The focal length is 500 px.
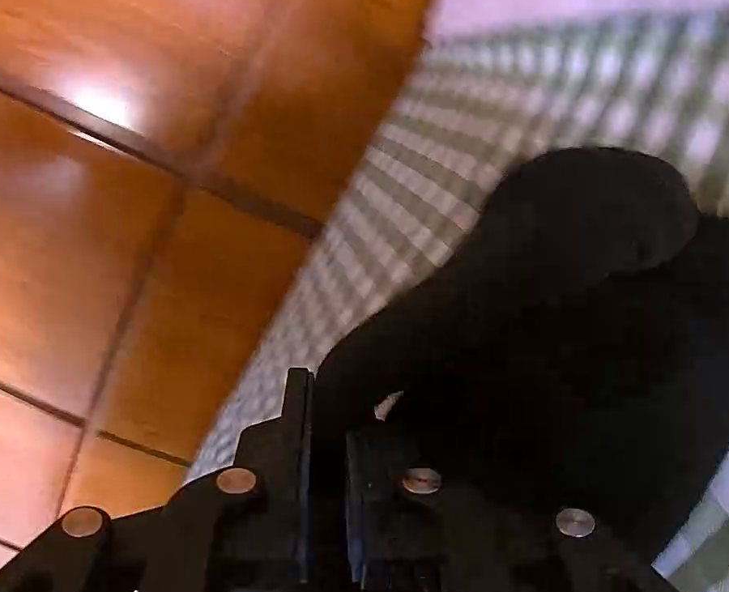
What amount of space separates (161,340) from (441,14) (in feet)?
1.543

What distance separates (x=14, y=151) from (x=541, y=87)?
20.47 inches

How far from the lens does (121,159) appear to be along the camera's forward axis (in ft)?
1.559

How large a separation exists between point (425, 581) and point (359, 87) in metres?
0.516

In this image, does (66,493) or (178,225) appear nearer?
(178,225)

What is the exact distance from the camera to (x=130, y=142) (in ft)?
1.547

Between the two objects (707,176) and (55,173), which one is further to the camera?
(55,173)

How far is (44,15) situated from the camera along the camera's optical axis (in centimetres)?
38.8

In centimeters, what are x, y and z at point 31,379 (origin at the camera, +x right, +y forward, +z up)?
(-43.1, 55.0, -12.1)

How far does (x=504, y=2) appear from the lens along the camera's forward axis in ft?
0.934

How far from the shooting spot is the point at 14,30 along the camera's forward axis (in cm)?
38.4

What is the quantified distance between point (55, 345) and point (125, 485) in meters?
0.251

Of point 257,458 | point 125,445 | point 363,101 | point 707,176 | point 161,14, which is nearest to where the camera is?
point 257,458

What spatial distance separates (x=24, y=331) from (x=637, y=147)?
2.115 feet

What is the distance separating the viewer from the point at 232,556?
65 mm

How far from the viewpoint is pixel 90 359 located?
558 millimetres

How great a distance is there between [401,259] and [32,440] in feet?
1.949

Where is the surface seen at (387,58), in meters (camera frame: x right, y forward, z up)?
(0.029, 0.502, 0.255)

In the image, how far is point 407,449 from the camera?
0.299 ft

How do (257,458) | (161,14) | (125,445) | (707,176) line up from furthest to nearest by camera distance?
(125,445)
(161,14)
(707,176)
(257,458)

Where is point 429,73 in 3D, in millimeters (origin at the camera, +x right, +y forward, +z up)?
(65, 438, 207)

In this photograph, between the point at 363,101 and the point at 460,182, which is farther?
the point at 363,101

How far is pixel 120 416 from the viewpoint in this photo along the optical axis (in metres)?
0.600
